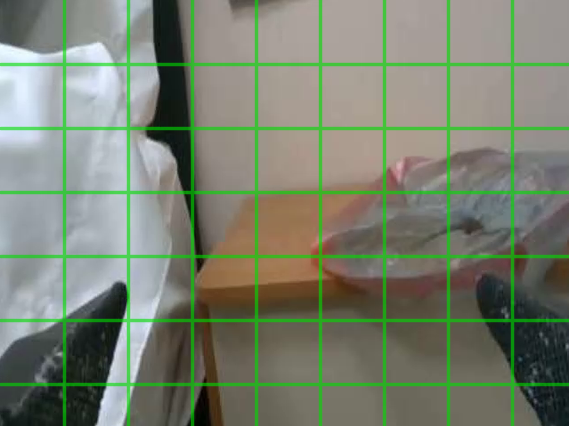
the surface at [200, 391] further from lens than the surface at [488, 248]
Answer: Yes.
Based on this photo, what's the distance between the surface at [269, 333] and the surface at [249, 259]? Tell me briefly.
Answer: About 0.070 meters, straight-line.
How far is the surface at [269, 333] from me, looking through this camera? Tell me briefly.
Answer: Depth: 0.458 meters.
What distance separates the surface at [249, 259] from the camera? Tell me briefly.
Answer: 0.492 meters.
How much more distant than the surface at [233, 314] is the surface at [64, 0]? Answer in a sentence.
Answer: It's 0.073 meters deeper.
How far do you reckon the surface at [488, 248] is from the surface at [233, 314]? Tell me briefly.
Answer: Around 0.253 meters, point to point.
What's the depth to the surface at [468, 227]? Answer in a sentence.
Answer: I'd say 0.442 meters.
